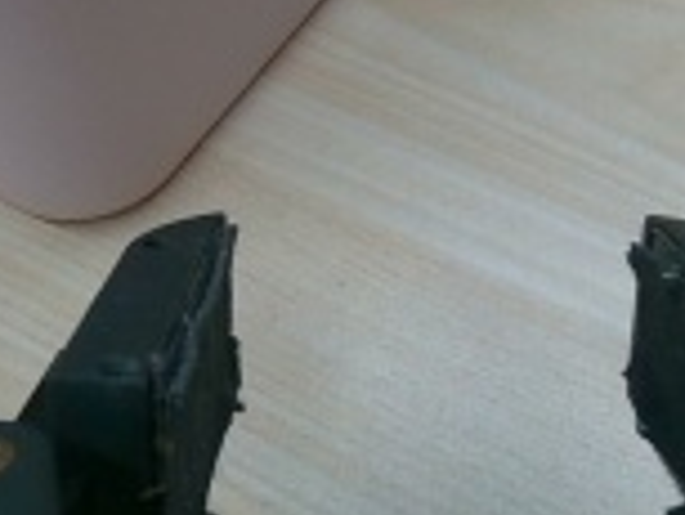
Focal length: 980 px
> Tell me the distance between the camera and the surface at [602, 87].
19.3 cm
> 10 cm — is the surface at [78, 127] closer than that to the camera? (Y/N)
N
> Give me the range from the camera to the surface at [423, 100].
19.3 cm
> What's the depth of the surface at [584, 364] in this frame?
16.0 cm
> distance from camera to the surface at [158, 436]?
7.3 cm
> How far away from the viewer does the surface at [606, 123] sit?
18.8 cm
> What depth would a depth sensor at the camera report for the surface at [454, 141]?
18.7 cm
